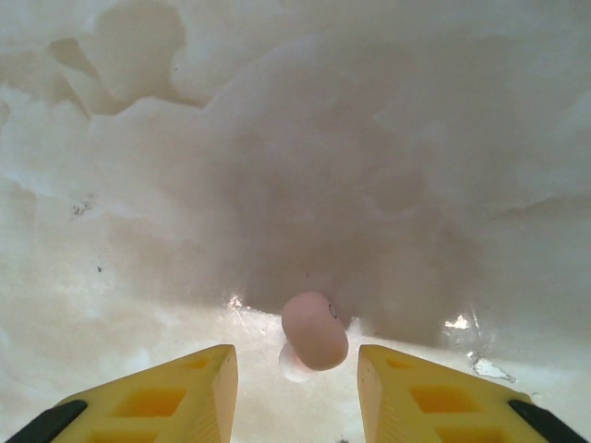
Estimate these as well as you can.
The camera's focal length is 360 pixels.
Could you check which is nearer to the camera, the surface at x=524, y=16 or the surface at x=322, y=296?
the surface at x=524, y=16
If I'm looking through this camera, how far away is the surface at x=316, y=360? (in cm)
around 9.8 centimeters
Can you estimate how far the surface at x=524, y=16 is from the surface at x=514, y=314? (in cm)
around 7.0 centimeters
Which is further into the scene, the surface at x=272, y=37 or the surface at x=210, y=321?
the surface at x=210, y=321
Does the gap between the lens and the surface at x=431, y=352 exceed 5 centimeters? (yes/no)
yes
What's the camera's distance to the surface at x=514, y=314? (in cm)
around 9.4 centimeters
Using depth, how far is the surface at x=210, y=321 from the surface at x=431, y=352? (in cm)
around 6.6 centimeters
